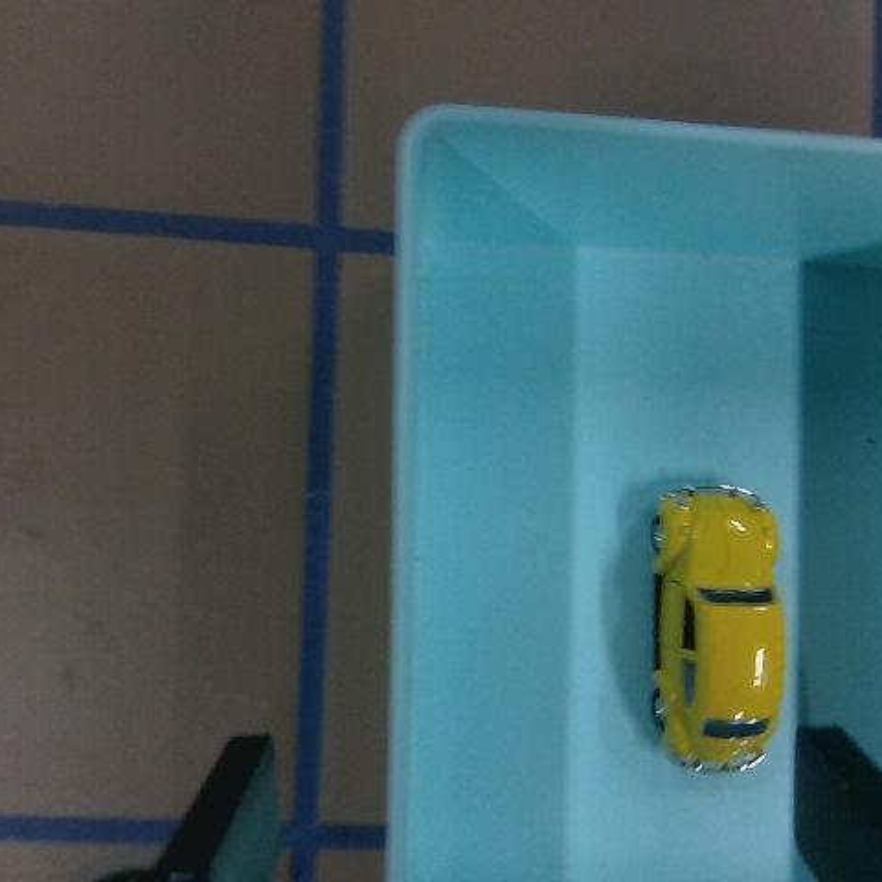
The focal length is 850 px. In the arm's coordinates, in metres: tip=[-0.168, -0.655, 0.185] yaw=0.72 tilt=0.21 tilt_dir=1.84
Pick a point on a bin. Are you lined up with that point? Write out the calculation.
Bin: at (482, 552)
Going straight down, the gripper lands at: (457, 631)
Offset right in the picture ≈ 0.010 m
Offset up in the picture ≈ 0.031 m
Picture right, in the arm's axes = (cos(yaw), sin(yaw)) = (cos(0.72), sin(0.72)) = (0.752, 0.659)
Picture up, in the arm's axes = (-sin(yaw), cos(yaw)) = (-0.659, 0.752)
Move = offset right × picture right + offset up × picture up = 0.010 × (0.752, 0.659) + 0.031 × (-0.659, 0.752) = (-0.013, 0.030) m
New position = tip + move = (-0.168, -0.655) + (-0.013, 0.030) = (-0.181, -0.625) m
Length of the move = √((-0.013)² + 0.030²) = 0.033 m
Lined up (within 0.02 m)? 0.033 ≥ 0.02, so no
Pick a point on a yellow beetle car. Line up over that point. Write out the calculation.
Yellow beetle car: at (717, 631)
Going straight down, the gripper lands at: (457, 631)
Offset right in the picture ≈ 0.091 m
Offset up in the picture ≈ 0.003 m
Picture right, in the arm's axes = (cos(yaw), sin(yaw)) = (cos(0.72), sin(0.72)) = (0.752, 0.659)
Picture up, in the arm's axes = (-sin(yaw), cos(yaw)) = (-0.659, 0.752)
Move = offset right × picture right + offset up × picture up = 0.091 × (0.752, 0.659) + 0.003 × (-0.659, 0.752) = (0.066, 0.062) m
New position = tip + move = (-0.168, -0.655) + (0.066, 0.062) = (-0.102, -0.593) m
Length of the move = √(0.066² + 0.062²) = 0.091 m
Lined up before moving (within 0.02 m)? 0.091 ≥ 0.02, so no
